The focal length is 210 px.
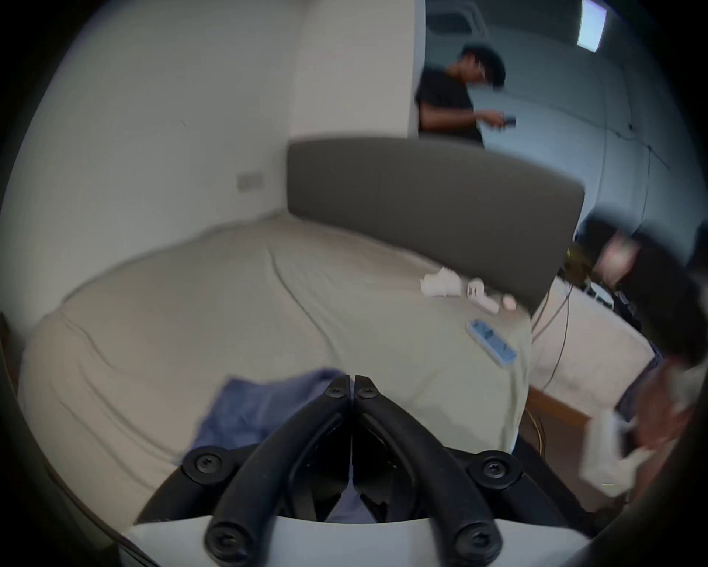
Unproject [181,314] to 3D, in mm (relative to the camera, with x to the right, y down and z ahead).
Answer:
(-492, 85, 465)

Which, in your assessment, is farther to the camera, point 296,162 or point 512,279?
point 296,162

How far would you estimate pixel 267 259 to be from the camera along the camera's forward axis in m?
0.766

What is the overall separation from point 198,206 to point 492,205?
4.466 ft

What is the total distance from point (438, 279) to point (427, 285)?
0.210 feet

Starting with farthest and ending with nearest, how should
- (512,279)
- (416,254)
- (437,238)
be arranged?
1. (416,254)
2. (437,238)
3. (512,279)

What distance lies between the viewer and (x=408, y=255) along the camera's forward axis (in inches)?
32.99

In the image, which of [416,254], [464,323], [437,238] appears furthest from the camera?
[416,254]

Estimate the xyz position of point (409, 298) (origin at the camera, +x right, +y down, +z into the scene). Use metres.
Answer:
(0.163, 0.042, 0.604)

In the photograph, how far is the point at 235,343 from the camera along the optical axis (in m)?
0.416

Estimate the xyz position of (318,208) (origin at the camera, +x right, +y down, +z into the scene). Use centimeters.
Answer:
(-19.8, -42.6, 111.4)

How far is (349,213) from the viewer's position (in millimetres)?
983

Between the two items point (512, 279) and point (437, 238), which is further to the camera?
point (437, 238)

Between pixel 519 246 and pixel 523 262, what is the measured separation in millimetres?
54

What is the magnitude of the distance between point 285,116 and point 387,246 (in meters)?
1.081

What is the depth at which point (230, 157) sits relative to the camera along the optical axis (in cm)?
90.8

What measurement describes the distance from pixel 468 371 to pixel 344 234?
2.718ft

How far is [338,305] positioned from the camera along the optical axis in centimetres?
56.4

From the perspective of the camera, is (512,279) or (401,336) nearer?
(401,336)

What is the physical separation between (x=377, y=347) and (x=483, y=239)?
522 mm

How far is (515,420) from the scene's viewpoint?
0.280 m

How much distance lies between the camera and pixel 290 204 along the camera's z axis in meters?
1.283

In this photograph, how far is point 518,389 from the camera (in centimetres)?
33.9
